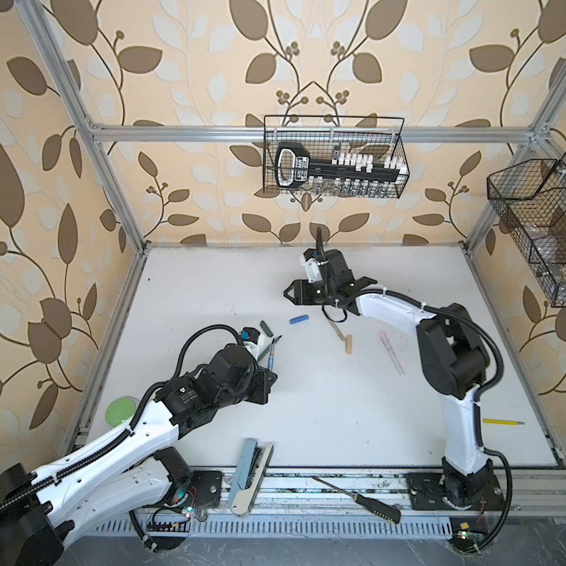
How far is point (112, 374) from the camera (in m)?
0.948
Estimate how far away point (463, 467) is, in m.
0.631
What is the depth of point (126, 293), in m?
1.151
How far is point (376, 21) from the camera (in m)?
0.752
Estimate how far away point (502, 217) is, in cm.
84.1
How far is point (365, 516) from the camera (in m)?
0.720
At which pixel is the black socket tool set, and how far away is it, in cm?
(294, 165), 84.8 cm
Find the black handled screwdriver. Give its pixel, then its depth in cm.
(387, 512), 70.6 cm
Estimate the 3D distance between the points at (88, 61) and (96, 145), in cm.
20.6
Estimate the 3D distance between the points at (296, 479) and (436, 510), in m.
0.299
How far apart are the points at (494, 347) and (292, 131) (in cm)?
70.0
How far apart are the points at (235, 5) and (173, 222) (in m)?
0.659
